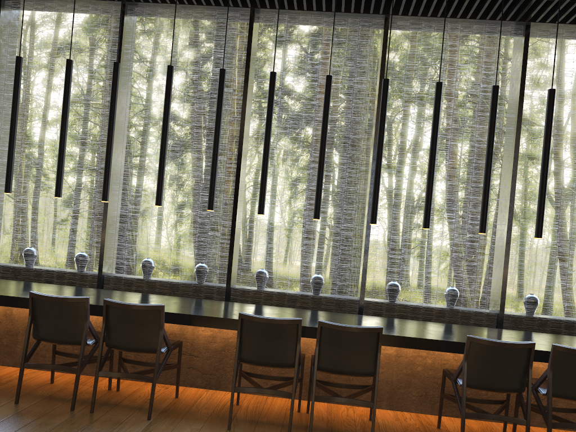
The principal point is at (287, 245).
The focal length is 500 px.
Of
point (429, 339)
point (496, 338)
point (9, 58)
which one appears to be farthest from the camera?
point (9, 58)

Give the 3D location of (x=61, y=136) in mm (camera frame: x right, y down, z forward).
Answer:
(-2064, -992, 4528)

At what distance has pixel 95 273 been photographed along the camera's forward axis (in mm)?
5792

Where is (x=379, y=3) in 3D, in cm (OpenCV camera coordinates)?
(101, -264, 544)

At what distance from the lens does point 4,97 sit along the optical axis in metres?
6.02

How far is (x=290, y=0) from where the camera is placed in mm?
5521

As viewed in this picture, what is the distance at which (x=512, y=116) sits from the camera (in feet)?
17.8

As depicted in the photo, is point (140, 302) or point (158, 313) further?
point (140, 302)

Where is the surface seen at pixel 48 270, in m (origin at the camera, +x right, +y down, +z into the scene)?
(-2.81, 0.30, 5.85)

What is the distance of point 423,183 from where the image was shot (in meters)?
18.2

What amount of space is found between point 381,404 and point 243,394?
1196 mm

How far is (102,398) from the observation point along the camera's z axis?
12.9 ft

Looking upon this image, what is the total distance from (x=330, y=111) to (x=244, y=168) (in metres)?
13.6

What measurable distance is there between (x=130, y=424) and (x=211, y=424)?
0.56 m

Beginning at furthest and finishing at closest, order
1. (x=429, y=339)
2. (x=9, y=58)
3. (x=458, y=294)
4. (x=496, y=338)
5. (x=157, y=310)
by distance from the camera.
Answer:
1. (x=9, y=58)
2. (x=458, y=294)
3. (x=496, y=338)
4. (x=429, y=339)
5. (x=157, y=310)

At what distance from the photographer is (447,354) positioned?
13.9ft

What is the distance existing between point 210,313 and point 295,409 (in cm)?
107

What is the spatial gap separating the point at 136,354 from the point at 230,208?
14.5 metres

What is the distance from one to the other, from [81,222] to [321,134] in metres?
3.15

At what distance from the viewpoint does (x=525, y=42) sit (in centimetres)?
534

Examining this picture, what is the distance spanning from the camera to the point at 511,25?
17.8 feet

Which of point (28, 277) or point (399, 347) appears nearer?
point (399, 347)

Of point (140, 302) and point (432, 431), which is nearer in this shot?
point (432, 431)
